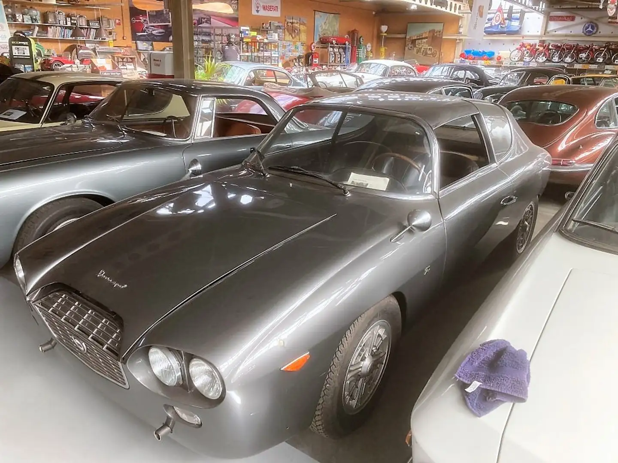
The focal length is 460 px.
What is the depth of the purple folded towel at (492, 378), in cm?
127.1
